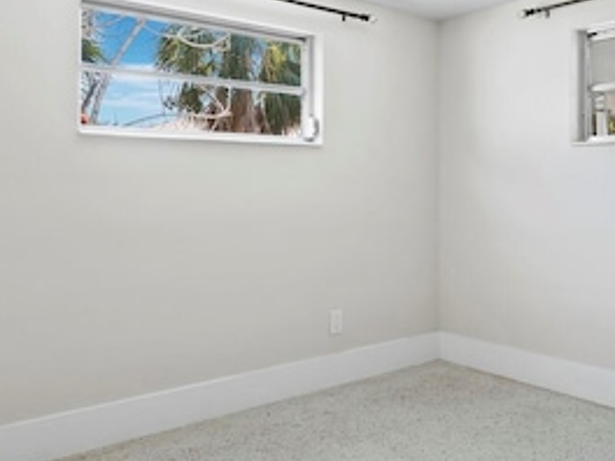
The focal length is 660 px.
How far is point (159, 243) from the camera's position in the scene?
335 centimetres

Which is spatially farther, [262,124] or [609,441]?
[262,124]

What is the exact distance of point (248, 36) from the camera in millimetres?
3689

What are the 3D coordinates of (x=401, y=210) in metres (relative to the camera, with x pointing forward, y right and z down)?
(4.31, 0.64, -0.15)

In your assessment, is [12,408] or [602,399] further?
[602,399]

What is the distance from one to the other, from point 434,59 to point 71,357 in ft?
9.55

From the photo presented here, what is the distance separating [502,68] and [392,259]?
141 centimetres

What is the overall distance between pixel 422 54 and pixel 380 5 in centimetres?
48

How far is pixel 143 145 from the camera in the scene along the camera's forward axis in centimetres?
326

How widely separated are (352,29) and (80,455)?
8.93 ft

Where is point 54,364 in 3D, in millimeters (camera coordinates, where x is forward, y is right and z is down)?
(3079, -1094, 570)

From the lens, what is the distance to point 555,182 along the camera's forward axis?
147 inches

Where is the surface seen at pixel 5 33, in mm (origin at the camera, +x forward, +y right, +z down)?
(2871, -1276, -856)

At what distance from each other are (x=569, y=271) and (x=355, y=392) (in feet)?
4.65

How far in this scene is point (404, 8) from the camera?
4.14 meters

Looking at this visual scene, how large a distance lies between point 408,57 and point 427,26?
0.95ft

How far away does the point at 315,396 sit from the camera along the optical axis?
3.83m

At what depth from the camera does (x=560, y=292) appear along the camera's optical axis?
377 centimetres

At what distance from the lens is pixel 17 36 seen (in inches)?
114

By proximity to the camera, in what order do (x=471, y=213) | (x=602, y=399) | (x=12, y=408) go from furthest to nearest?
(x=471, y=213) → (x=602, y=399) → (x=12, y=408)

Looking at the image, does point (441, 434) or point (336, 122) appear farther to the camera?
point (336, 122)

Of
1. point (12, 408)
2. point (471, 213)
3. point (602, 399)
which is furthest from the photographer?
point (471, 213)

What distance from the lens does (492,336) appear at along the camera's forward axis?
4198 millimetres
